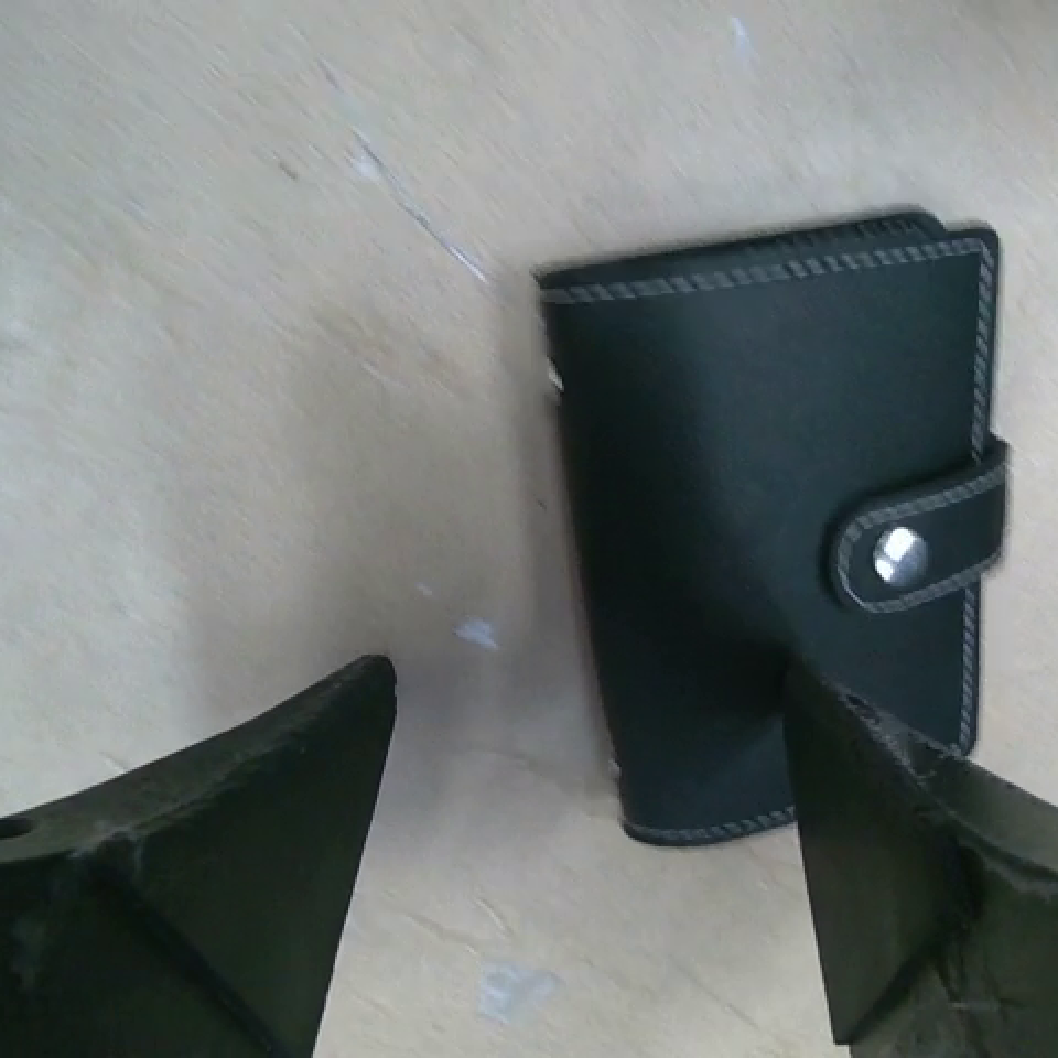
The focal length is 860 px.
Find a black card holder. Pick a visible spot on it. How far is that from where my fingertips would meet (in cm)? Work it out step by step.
Where the fingertips would meet: pixel (589, 681), depth ≈ 14.8 cm
Black card holder: pixel (785, 457), depth ≈ 13.9 cm
Forward = object depth − fingertip depth = 13.9 − 14.8 = -0.9 cm
Right of the fingertips ≈ 3.2 cm
Down from the fingertips ≈ -3.8 cm
Straight-line distance = √(forward² + right² + down²) = √((-0.9)² + 3.2² + (-3.8)²) = 5.0 cm
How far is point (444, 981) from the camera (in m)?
0.178
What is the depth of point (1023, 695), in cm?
19.9
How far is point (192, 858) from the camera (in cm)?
8.0
